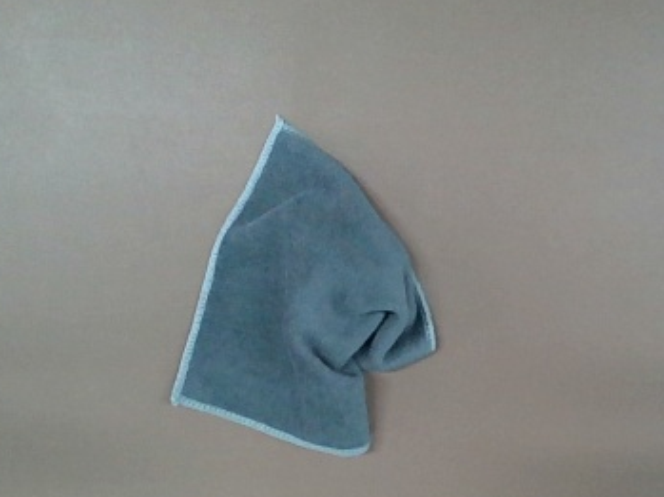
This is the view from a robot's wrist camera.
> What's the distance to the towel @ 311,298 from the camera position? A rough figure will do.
51 centimeters
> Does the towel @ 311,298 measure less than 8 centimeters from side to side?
Nope
